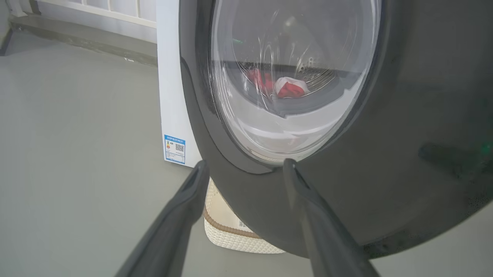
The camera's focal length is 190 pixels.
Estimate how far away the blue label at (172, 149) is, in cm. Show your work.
True size ≈ 7.2 cm
Endpoints: (164, 149), (185, 149)
Size in the image = 185 − 164 = 21 px
Distance = focal length × true size / size in the image = 190 × 7.2 / 21 = 65.1 cm
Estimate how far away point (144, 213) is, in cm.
52.3
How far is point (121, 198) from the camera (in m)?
0.536
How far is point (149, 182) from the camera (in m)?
0.597
